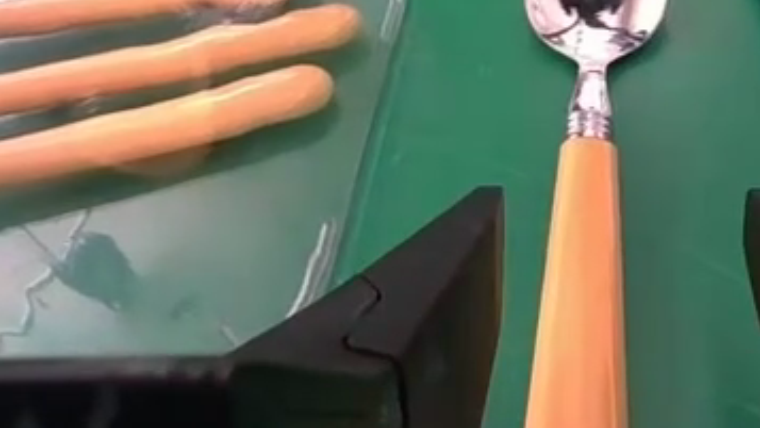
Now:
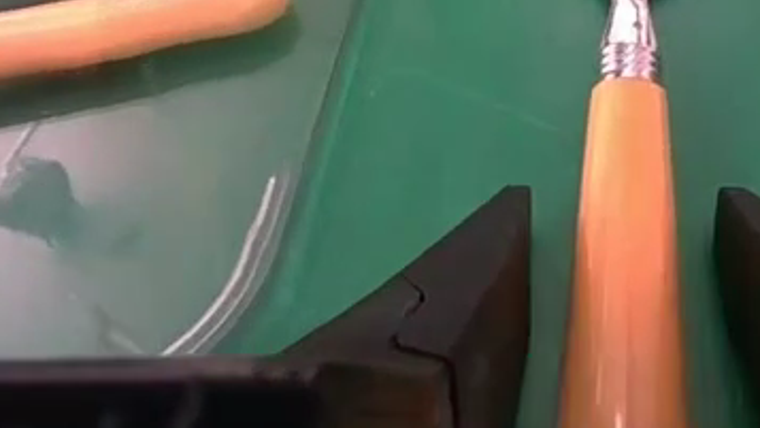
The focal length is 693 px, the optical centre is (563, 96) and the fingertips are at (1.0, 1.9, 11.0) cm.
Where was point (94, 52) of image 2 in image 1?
[180, 140]
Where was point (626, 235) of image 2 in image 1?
[575, 256]
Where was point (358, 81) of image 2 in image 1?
[385, 152]
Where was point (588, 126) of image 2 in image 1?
[557, 178]
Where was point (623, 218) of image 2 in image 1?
[577, 251]
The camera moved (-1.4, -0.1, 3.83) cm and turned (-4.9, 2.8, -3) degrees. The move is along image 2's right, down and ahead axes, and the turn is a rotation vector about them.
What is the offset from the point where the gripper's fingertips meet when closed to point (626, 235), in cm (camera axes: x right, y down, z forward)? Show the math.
Same point in image 1: (575, 256)
Lens distortion: small
Corrected for the turn = (575, 256) rotated by (4.9, -2.8, 3) degrees = (534, 194)
Disparity in x = 534 - 626 = -92 px
Pixels from centre = 534 - 563 = -29 px
Depth = (focal length · move right - pixels from centre · move ahead) / disparity = (693 · (-1.4) - (-29) · 3.83) / (-92) = (-970.2 - (-111.07)) / (-92) = -859.13 / (-92) = 9.3 cm
Right of the camera = (x - centre x) · depth / focal length = (626 - 563) · 9.3 / 693 = 0.8 cm
Down from the camera = (y - centre y) · depth / focal length = (235 - 96) · 9.3 / 693 = 1.9 cm
From the fingertips = (right, down, depth) - fingertips = (0.8, 1.9, 9.3) - (1.0, 1.9, 11.0) = (-0.2, 0.0, -1.7) cm
Would the fingertips close on that exact spot? yes
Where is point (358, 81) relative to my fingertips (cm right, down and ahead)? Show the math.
Same point in image 1: (385, 152)
Lens distortion: small, but the parallax is too slight for a reliable depth
Depth by eye ≈ 13.0 cm
Right of the camera = (x - centre x) · depth / focal length = (358 - 563) · 13.0 / 693 = -3.8 cm
Down from the camera = (y - centre y) · depth / focal length = (81 - 96) · 13.0 / 693 = -0.3 cm
From the fingertips = (right, down, depth) - fingertips = (-3.8, -0.3, 13.0) - (1.0, 1.9, 11.0) = (-4.8, -2.2, 2.0) cm
Would the fingertips close on that exact spot? no
